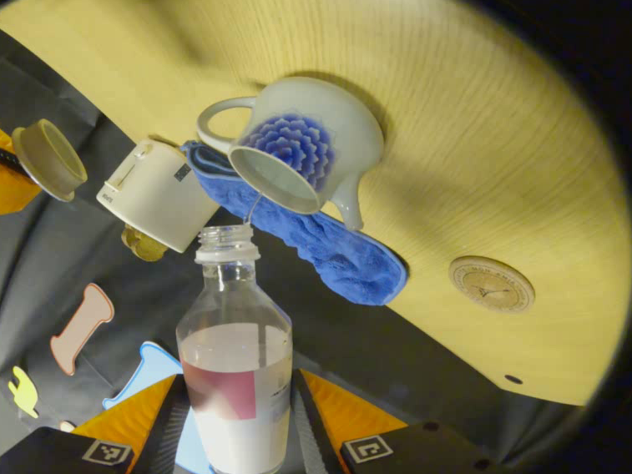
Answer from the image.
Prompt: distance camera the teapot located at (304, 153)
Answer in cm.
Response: 12 centimeters

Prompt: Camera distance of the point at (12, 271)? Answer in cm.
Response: 46 centimeters

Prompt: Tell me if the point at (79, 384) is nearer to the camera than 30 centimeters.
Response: no

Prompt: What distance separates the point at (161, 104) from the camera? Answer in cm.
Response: 27 centimeters

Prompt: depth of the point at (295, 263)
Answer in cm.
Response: 54 centimeters

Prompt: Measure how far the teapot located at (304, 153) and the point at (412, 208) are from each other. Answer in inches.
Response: 5 inches

